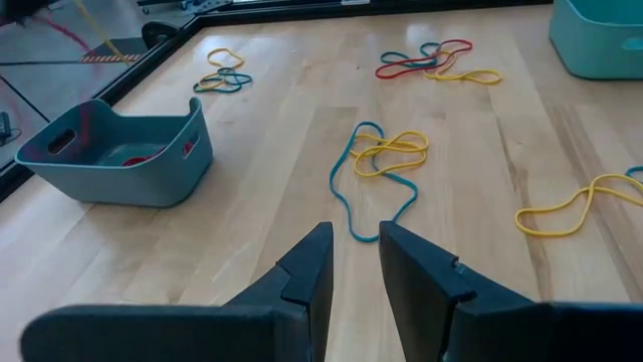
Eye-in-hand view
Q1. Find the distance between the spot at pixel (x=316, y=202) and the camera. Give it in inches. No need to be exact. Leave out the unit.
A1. 11

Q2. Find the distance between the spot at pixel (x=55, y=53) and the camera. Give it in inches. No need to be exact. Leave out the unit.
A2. 131

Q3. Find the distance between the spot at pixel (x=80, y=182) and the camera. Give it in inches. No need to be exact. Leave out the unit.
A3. 11

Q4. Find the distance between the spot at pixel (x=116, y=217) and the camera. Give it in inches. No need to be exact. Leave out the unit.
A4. 12

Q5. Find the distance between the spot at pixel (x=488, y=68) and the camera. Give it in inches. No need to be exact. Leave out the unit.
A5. 15

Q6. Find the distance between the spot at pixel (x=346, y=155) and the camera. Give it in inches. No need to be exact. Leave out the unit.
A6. 12

